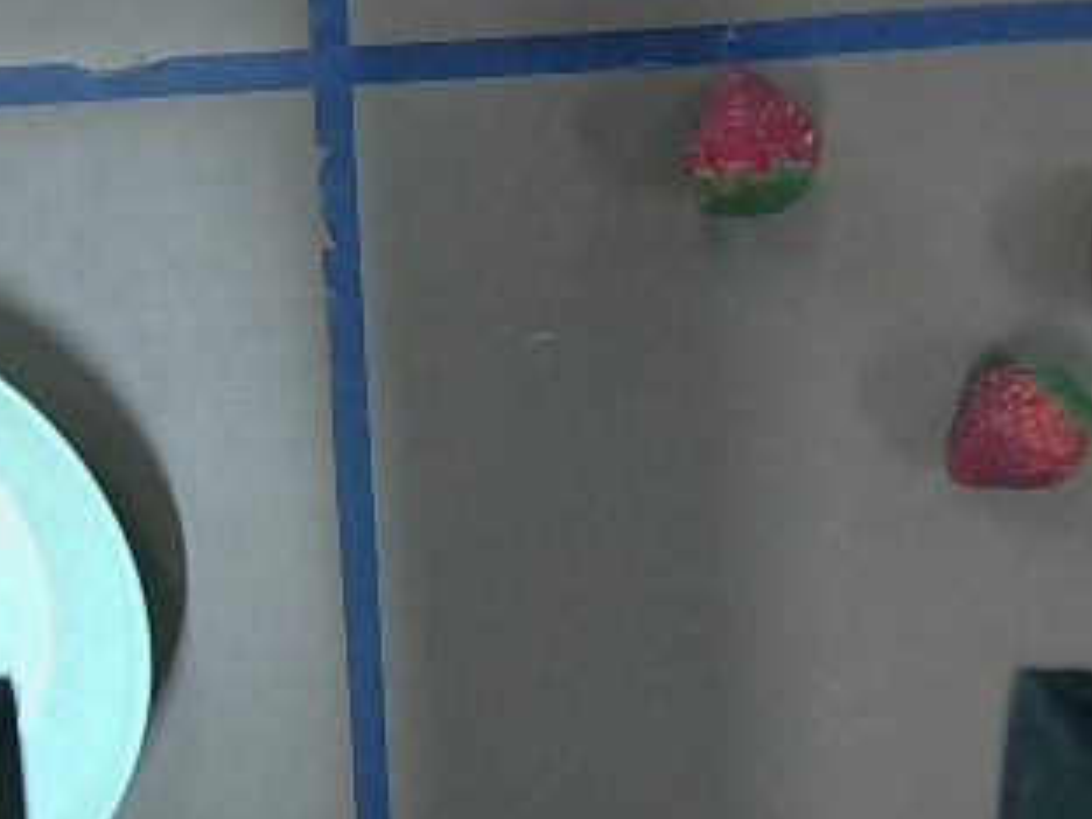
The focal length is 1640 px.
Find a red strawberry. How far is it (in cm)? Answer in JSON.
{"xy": [757, 148], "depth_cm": 38.4}
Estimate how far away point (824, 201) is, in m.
0.417
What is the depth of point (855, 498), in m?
0.437
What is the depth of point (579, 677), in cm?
44.9
